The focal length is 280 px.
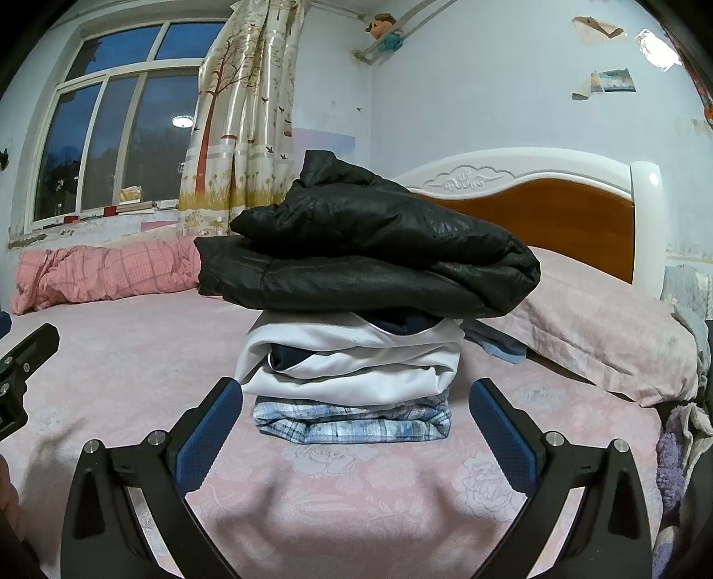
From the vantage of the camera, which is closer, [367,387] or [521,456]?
[521,456]

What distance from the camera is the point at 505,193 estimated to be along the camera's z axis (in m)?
0.76

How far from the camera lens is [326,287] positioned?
18.8cm

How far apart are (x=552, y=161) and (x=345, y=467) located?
926 millimetres

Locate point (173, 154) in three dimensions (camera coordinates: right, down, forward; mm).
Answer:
(-991, -791, 1092)

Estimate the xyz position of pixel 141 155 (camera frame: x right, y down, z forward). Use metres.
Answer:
(-1.170, -0.793, 0.996)

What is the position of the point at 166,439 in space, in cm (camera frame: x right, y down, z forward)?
(-5.7, 4.2, 6.1)

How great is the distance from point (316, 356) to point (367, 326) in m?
0.05

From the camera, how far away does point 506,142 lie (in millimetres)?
759

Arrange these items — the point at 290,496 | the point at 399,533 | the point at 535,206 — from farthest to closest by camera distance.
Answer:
the point at 535,206 > the point at 290,496 > the point at 399,533

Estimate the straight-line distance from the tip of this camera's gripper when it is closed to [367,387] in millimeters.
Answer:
91

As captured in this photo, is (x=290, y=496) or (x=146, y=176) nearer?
(x=290, y=496)

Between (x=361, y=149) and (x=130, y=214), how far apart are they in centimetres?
133.2

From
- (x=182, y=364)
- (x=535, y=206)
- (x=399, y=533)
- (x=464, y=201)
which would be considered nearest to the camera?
(x=399, y=533)

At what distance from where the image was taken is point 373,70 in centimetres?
135.7

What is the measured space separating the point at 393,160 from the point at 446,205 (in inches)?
20.70

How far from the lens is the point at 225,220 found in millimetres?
1075

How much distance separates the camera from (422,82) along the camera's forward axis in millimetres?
1043

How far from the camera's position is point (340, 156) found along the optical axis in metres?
1.43

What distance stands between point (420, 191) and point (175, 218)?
1144 millimetres

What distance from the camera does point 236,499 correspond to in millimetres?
145

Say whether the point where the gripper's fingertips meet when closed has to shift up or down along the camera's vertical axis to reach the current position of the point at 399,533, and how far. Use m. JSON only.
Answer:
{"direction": "down", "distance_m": 0.111}

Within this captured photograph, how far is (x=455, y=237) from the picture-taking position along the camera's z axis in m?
0.18

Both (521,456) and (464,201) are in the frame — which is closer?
(521,456)

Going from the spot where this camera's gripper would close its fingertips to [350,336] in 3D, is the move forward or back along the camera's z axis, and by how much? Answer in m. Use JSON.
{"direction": "forward", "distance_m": 0.069}

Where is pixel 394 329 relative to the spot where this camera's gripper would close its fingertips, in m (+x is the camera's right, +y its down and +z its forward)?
(0.026, -0.016, 0.065)

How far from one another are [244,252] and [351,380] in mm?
136
